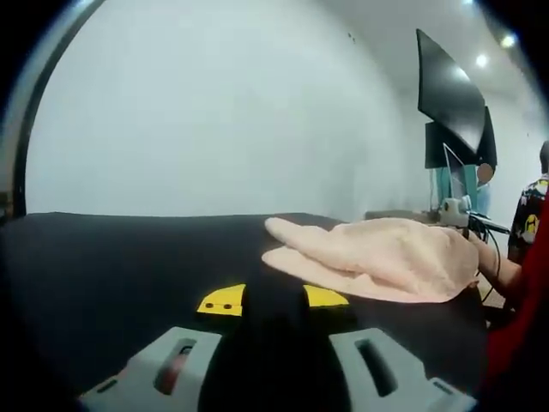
the peach towel seen at (377, 257) vs the plain white wall seen at (214, 111) nearer = peach towel
pixel (236, 103) camera distance (centimeters) = 57.1
depth order pixel (328, 119) vs pixel (160, 151) - farther = pixel (328, 119)
pixel (177, 182) depth estimate (centimeters) = 50.1
depth at pixel (358, 173) (centimeters) = 108.8
true distance the peach towel seen at (377, 257) to the plain white wall seen at (214, 111) (centimeters) = 61.7
